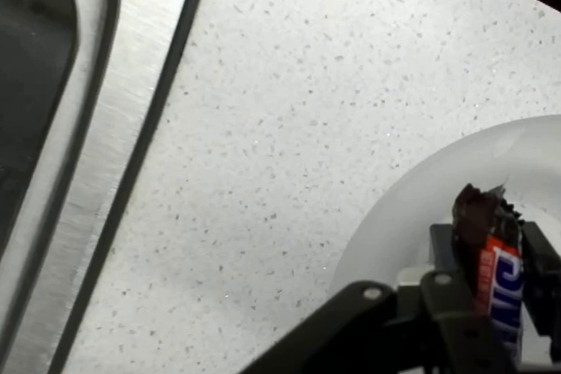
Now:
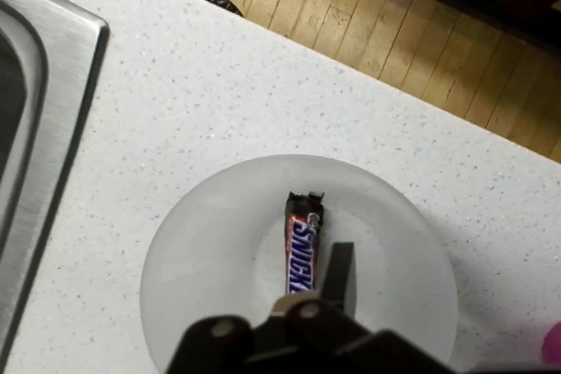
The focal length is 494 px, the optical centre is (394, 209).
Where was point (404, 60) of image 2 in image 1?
hidden
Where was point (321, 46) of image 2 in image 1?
hidden
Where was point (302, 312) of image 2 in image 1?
on the gripper
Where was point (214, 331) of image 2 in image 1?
on the gripper
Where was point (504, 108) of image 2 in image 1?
hidden
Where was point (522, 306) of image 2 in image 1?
out of view
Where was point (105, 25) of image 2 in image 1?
out of view
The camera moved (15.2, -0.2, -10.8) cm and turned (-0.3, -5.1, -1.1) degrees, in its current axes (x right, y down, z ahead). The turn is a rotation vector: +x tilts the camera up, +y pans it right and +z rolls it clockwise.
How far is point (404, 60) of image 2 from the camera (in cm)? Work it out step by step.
Same point in image 1: hidden, so can't triangulate
Depth ~ 129.1 cm
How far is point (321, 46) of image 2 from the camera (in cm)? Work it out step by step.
Same point in image 1: hidden, so can't triangulate
Depth ~ 129.6 cm
